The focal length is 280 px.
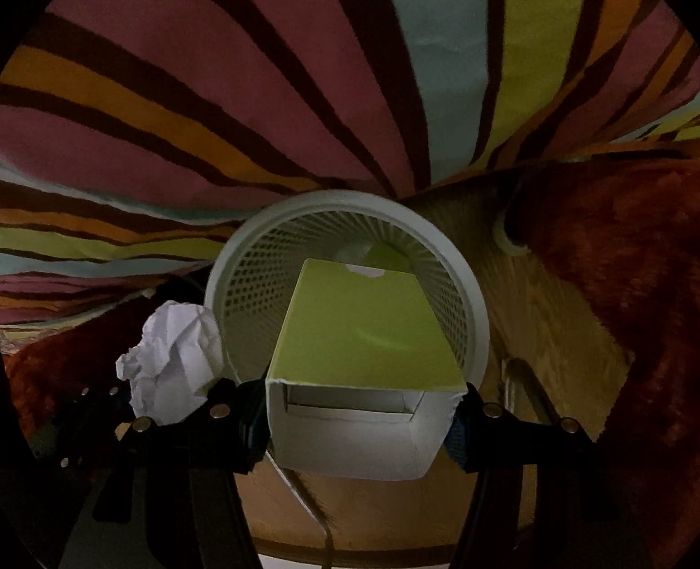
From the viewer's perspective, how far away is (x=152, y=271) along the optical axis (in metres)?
0.236

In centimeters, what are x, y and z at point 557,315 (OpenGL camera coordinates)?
(37.6, -5.7, -40.2)

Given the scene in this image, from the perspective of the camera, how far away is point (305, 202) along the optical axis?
0.672ft

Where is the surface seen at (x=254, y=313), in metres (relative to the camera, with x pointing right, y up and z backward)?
(-0.106, -0.032, -0.296)

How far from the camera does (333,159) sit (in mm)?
155

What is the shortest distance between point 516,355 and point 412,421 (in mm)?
430

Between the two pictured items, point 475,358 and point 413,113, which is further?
point 475,358

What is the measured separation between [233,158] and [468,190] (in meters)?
0.389

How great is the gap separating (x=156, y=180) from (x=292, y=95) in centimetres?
8.4

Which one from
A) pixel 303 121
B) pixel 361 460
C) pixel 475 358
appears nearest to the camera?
pixel 361 460

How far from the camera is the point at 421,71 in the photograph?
0.088m

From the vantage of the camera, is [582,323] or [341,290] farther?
[582,323]

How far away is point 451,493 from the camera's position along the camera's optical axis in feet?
1.578

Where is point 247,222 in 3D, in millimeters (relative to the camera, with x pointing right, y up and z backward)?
(-85, 51, -215)

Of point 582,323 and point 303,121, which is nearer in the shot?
point 303,121

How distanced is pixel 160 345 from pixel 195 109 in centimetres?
10.0

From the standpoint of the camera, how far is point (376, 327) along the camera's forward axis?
0.100 m

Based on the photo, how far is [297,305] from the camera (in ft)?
0.349

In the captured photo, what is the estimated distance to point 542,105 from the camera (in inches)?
4.25

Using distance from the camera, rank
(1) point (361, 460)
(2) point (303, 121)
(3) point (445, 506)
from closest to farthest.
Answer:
1. (1) point (361, 460)
2. (2) point (303, 121)
3. (3) point (445, 506)

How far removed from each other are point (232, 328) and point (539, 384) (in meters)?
0.381

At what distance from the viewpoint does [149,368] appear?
3.73 inches
